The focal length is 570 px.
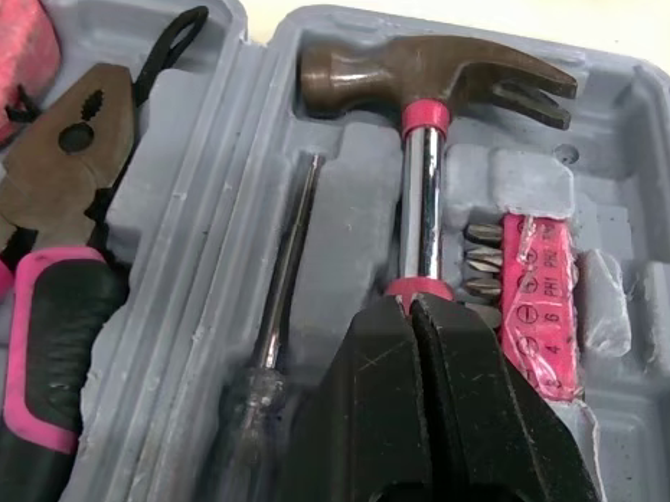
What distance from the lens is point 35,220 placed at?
0.132 metres

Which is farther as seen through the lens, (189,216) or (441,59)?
(441,59)

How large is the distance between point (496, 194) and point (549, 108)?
0.121 ft

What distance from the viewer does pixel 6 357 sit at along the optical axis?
0.124m

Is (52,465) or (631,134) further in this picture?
(631,134)

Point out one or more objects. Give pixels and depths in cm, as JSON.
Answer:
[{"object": "pink-handled hammer", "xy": [421, 82], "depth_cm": 16.0}]

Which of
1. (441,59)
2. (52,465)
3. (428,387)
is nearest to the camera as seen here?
(428,387)

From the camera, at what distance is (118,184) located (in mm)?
143

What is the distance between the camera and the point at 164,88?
15.6 centimetres

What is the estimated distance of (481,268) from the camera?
139mm

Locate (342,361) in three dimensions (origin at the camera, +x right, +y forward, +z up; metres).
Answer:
(0.001, 0.073, -0.014)

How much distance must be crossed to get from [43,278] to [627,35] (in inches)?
8.38

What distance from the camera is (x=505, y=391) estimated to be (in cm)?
6.7

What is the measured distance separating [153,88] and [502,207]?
97 mm

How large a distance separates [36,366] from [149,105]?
7.4 cm

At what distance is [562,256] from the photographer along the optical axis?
137 millimetres

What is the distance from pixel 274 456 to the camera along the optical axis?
116 millimetres

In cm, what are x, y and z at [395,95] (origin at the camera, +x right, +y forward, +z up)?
(1.7, 16.0, 4.3)
